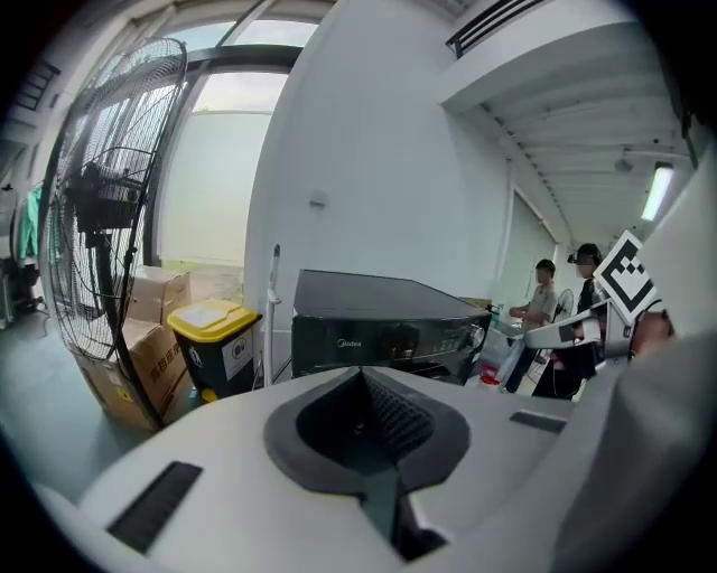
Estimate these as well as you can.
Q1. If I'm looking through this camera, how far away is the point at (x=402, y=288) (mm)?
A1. around 636 millimetres

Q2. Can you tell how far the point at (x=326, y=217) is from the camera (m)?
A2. around 0.914 metres

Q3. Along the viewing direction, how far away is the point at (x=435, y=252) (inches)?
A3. around 48.0 inches

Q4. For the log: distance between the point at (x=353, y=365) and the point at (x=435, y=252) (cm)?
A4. around 115.3 centimetres

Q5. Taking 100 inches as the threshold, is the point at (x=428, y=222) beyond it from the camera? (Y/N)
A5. N

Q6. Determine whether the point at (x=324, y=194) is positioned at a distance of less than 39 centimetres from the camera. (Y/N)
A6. N

